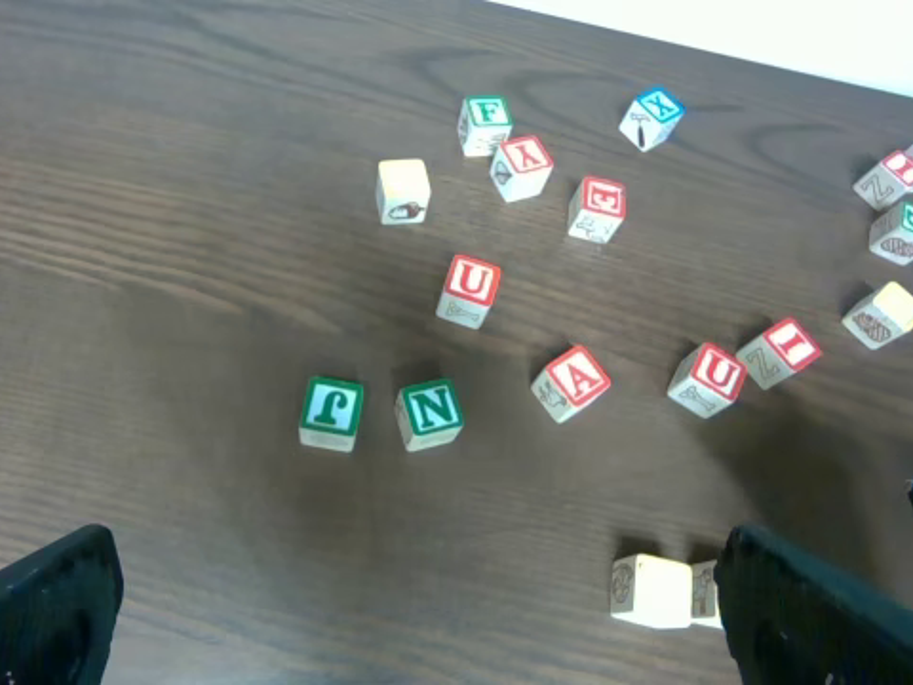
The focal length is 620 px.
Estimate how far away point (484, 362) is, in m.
0.386
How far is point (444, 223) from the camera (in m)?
0.428
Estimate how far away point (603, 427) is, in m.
0.378
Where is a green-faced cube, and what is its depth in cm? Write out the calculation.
Pixel: (330, 417)
Opposite edges: (324, 448), (338, 381)
Apparent span = √((338 - 324)² + (448 - 381)²) = 68 px
True span ≈ 3.8 cm
Distance from the camera = focal length · true span / apparent span = 620 · 3.8 / 68 = 34.6 cm
